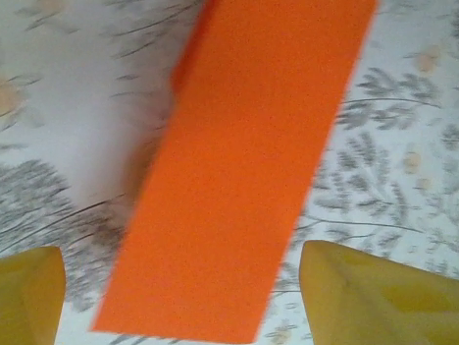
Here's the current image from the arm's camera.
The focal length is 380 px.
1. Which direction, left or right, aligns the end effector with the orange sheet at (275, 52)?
Right.
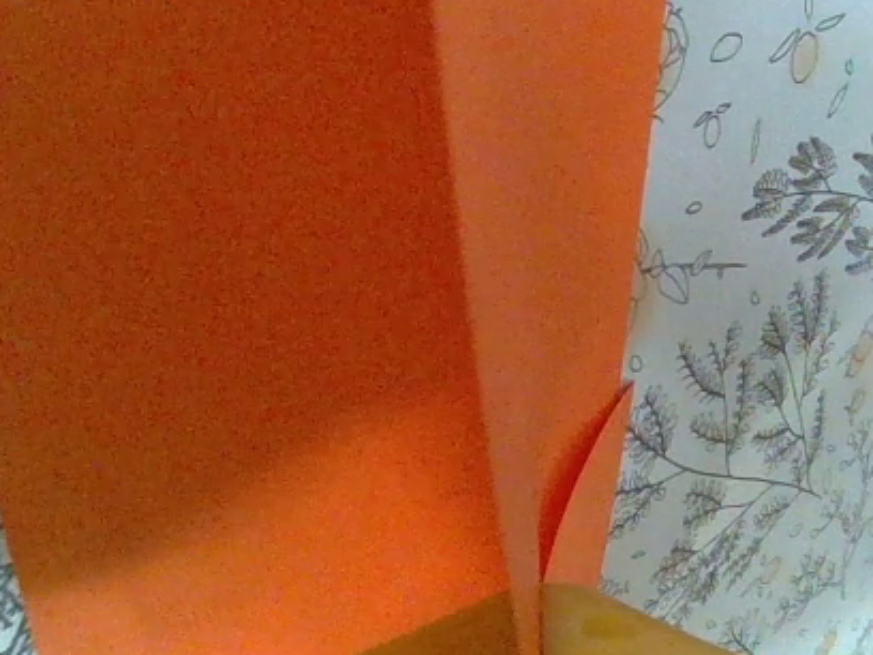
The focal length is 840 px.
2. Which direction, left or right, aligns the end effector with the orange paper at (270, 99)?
Left.
